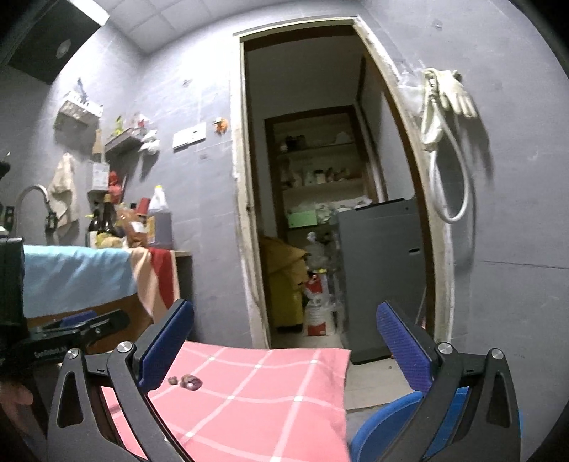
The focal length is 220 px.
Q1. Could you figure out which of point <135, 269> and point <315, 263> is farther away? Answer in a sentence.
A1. As for point <135, 269> and point <315, 263>, the farther away is point <315, 263>.

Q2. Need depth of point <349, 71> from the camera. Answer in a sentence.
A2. The camera depth at point <349, 71> is 1.40 metres.

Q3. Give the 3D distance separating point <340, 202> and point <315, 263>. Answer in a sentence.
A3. The real-world distance between point <340, 202> and point <315, 263> is approximately 0.65 metres.

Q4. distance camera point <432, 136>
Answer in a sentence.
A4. Point <432, 136> is at a depth of 0.53 metres.

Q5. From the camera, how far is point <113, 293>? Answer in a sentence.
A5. Point <113, 293> lies at roughly 0.41 metres from the camera.

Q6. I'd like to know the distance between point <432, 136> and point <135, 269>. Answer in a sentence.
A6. In the real scene, point <432, 136> and point <135, 269> are separated by 0.98 metres, point to point.

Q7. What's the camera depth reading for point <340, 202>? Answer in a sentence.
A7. The camera depth at point <340, 202> is 1.98 metres.

